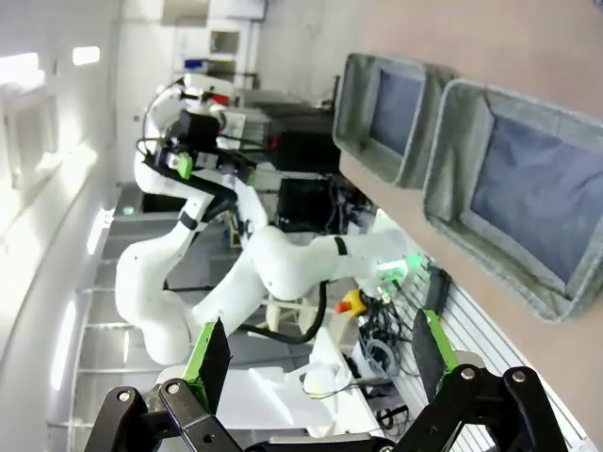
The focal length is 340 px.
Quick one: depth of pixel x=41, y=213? 238.0 centimeters
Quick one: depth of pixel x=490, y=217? 46.2 centimeters
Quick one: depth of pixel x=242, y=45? 526.9 centimeters
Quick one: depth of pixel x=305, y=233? 302.9 centimeters
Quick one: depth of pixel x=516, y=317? 42.0 centimeters
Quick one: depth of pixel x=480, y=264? 40.3 centimeters
